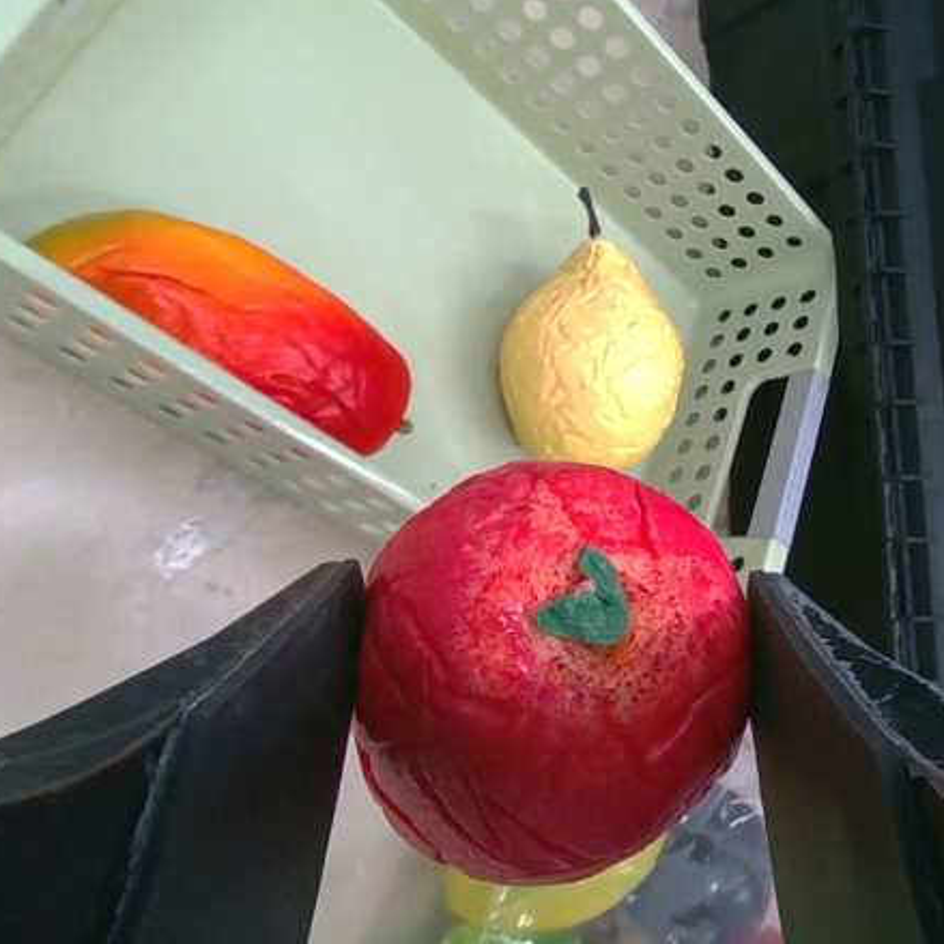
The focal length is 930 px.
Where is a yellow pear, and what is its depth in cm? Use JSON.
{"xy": [592, 347], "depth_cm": 33.4}
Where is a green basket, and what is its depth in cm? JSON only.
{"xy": [351, 84], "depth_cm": 34.9}
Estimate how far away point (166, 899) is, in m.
0.08
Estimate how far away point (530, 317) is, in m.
0.35
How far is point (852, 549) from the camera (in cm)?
38.3
